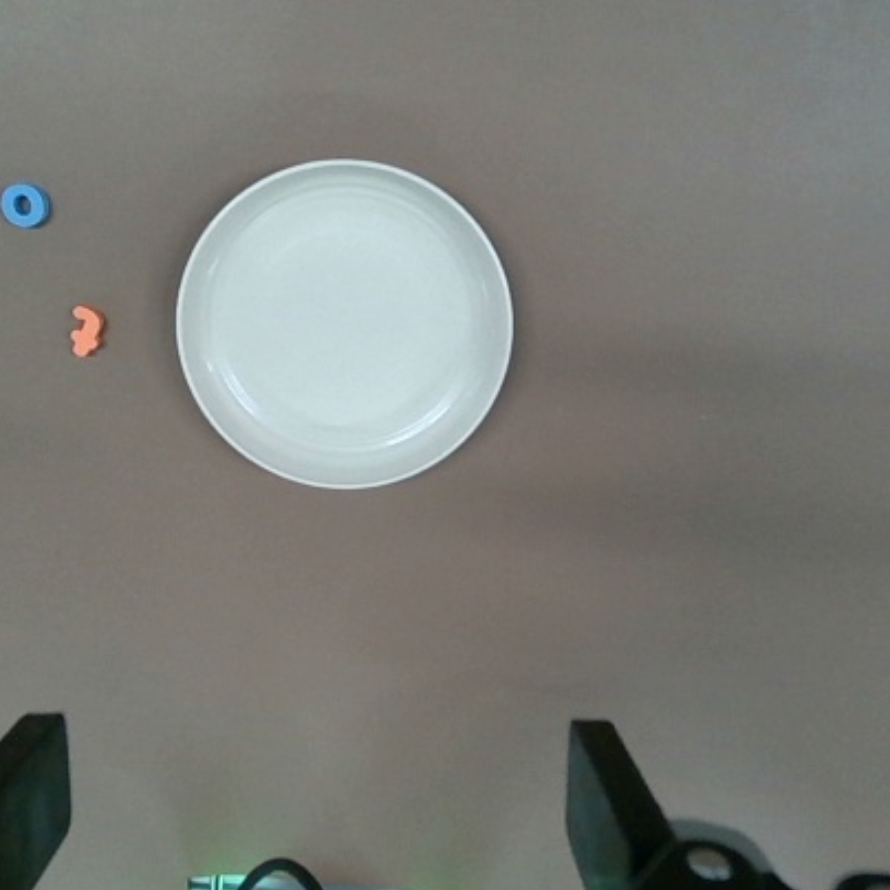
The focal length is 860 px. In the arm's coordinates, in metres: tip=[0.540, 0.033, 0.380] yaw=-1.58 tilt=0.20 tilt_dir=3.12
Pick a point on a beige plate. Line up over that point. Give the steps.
Beige plate: pixel (344, 322)
Going straight down, the gripper lands at: (359, 334)
Error right in the picture ≈ -0.009 m
Error up in the picture ≈ 0.008 m
Picture right, in the arm's axes = (cos(yaw), sin(yaw)) = (cos(-1.58), sin(-1.58)) = (-0.009, -1.000)
Picture up, in the arm's axes = (-sin(yaw), cos(yaw)) = (1.000, -0.009)
Move = error right × picture right + error up × picture up = -0.009 × (-0.009, -1.000) + 0.008 × (1.000, -0.009) = (0.008, 0.009) m
Target = tip + move = (0.540, 0.033) + (0.008, 0.009) = (0.548, 0.042) m
Length of the move = √(0.008² + 0.009²) = 0.012 m
Lined up before the move (within 0.02 m)? 0.012 < 0.02, so yes
